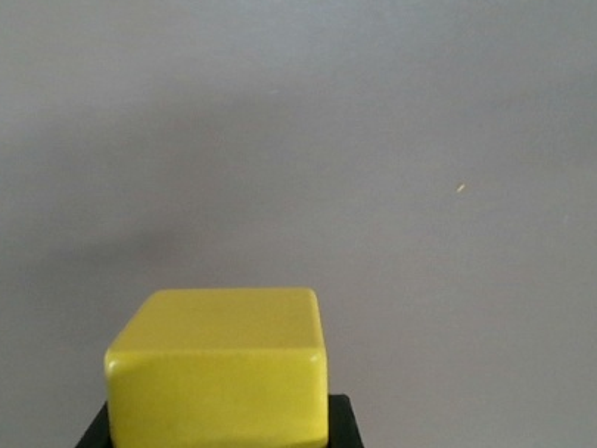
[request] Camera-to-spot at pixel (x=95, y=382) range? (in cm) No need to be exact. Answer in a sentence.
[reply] Measured from the camera, the spot at pixel (x=95, y=382) is 43 centimetres away.
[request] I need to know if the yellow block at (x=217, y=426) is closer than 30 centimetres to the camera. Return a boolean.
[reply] true
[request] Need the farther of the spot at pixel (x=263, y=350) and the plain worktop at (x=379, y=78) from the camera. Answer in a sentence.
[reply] Ranking the spot at pixel (x=263, y=350) and the plain worktop at (x=379, y=78) by depth, the farther comes out as the plain worktop at (x=379, y=78).
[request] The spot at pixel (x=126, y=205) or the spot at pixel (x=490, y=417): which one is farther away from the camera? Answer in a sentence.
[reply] Of the spot at pixel (x=126, y=205) and the spot at pixel (x=490, y=417), the one farther from the camera is the spot at pixel (x=490, y=417).
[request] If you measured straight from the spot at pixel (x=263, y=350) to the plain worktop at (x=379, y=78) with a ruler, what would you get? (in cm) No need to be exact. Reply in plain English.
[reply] Straight-line distance, the spot at pixel (x=263, y=350) to the plain worktop at (x=379, y=78): 28 centimetres.
